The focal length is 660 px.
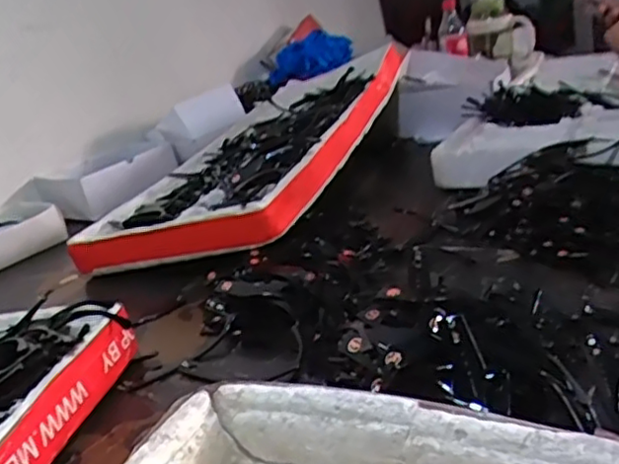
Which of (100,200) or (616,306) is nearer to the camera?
(616,306)

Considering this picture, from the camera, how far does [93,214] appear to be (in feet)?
3.94

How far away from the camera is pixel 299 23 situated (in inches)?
66.71

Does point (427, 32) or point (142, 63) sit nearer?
point (142, 63)

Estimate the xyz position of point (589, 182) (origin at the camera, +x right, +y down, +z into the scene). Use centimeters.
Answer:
(33.6, -6.0, 79.1)

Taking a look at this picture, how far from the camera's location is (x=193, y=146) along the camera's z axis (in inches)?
50.98

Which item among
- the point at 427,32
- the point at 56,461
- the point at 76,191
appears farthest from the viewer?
the point at 427,32

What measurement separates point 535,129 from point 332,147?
316mm

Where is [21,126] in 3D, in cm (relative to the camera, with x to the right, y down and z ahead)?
(-52.6, -19.2, 120.4)

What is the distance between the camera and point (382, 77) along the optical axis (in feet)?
3.82

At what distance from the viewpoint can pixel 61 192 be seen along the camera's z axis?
1.20 m

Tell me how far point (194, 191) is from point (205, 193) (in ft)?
0.12

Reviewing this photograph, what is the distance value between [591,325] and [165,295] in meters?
0.54

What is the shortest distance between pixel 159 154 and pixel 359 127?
45.1 cm

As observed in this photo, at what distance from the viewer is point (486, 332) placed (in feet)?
1.62

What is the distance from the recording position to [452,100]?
116.2 centimetres

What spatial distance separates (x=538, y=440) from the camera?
1.302 ft

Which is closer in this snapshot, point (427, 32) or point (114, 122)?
point (114, 122)

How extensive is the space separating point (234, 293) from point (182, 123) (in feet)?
2.04

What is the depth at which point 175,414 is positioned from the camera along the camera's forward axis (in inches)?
18.94

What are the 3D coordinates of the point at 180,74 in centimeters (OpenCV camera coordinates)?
(-26.5, -32.3, 135.4)

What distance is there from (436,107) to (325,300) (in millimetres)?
621

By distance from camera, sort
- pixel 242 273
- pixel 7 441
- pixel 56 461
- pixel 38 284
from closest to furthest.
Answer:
pixel 7 441 < pixel 56 461 < pixel 242 273 < pixel 38 284
